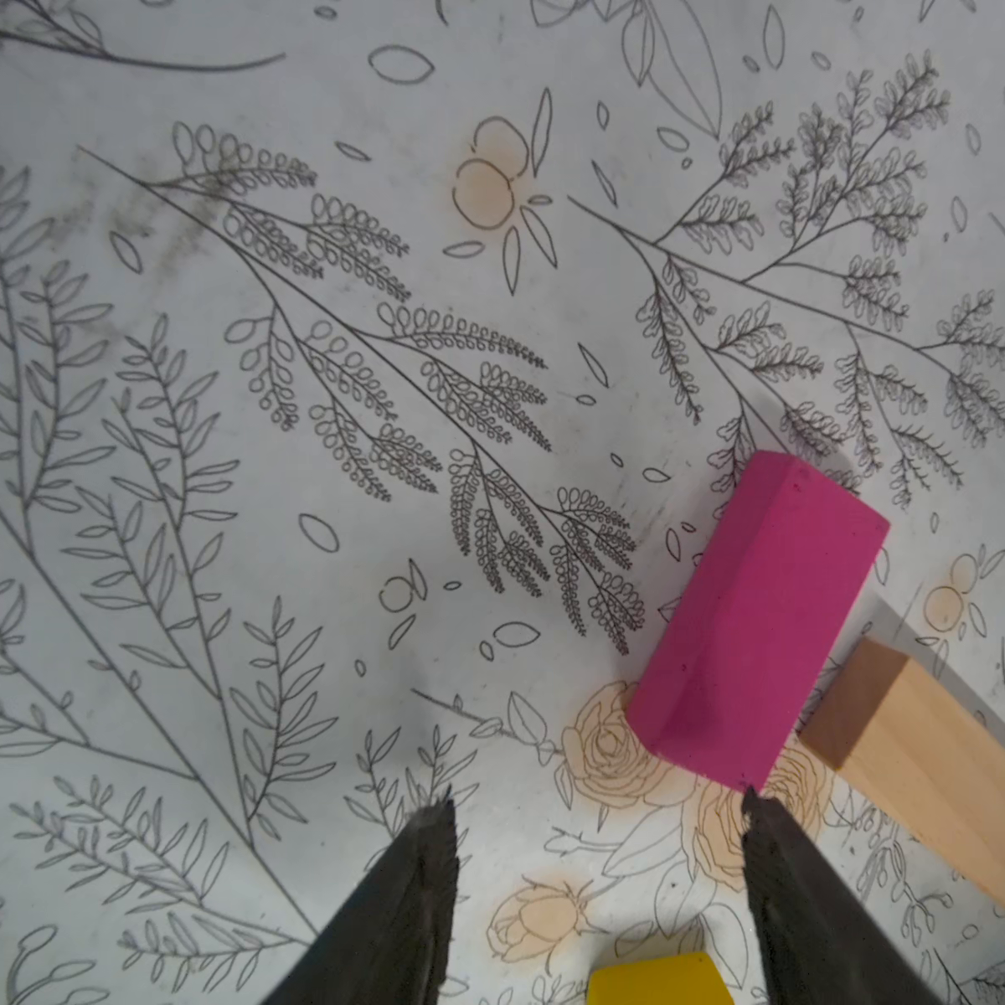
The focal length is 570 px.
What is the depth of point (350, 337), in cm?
9.4
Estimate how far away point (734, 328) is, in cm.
11.5
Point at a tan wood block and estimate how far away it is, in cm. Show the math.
Pixel: (890, 727)
Opposite edges: (911, 832), (992, 736)
Size in pixels = √((992 - 911)² + (832 - 736)²) = 126 px
Real size ≈ 2.9 cm
Distance from the camera = focal length · real size / size in pixels = 570 · 2.9 / 126 = 13.1 cm
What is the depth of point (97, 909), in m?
0.10
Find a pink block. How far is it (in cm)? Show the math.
Pixel: (790, 556)
Opposite edges: (684, 767), (828, 479)
Size in pixels = √((828 - 684)² + (767 - 479)²) = 322 px
Real size ≈ 6.0 cm
Distance from the camera = focal length · real size / size in pixels = 570 · 6.0 / 322 = 10.6 cm
